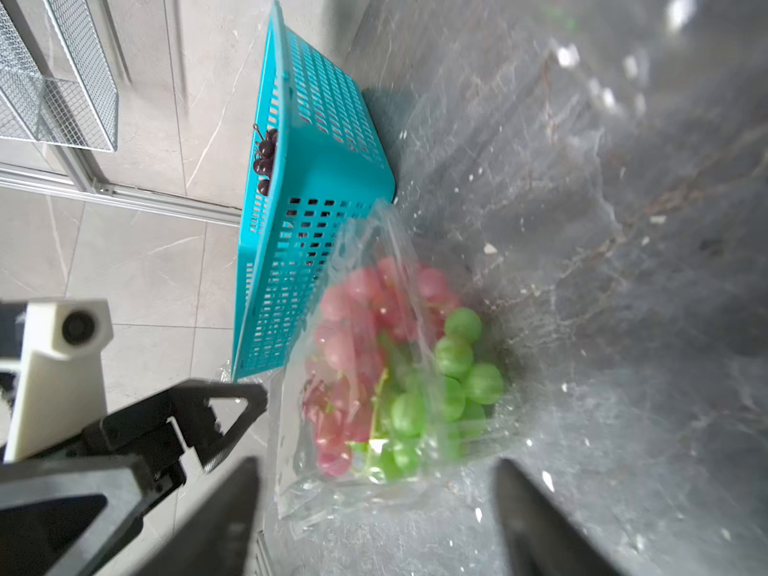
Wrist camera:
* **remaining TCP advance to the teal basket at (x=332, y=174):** 7.1 in
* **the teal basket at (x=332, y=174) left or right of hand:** left
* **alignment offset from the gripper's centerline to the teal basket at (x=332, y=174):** left: 1.5 in, up: 2.1 in
